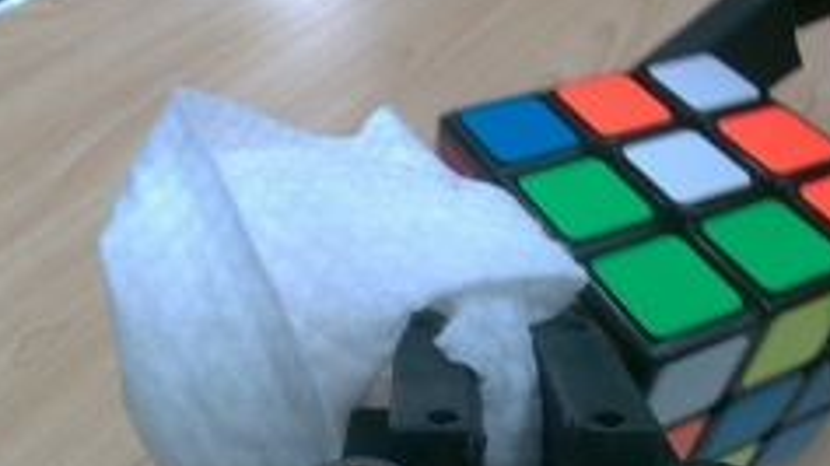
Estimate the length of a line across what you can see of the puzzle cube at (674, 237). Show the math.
Physical span ≈ 6.3 cm
Edge pixels: (489, 104), (824, 346)
Apparent span = √((824 − 489)² + (346 − 104)²) = 413 px
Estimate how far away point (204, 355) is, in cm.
9.4
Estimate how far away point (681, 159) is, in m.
0.114
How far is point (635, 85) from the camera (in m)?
0.128
